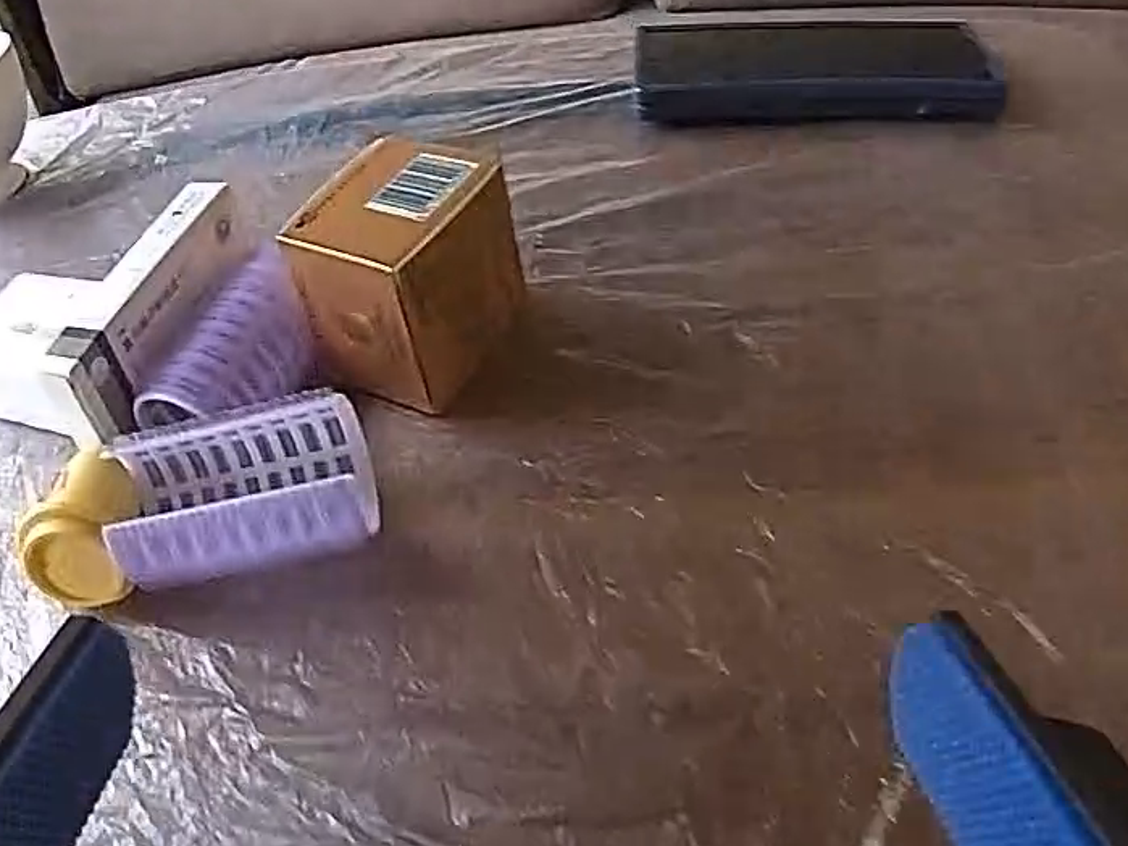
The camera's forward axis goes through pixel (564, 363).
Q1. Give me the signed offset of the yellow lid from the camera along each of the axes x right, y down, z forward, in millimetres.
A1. -125, 50, 247

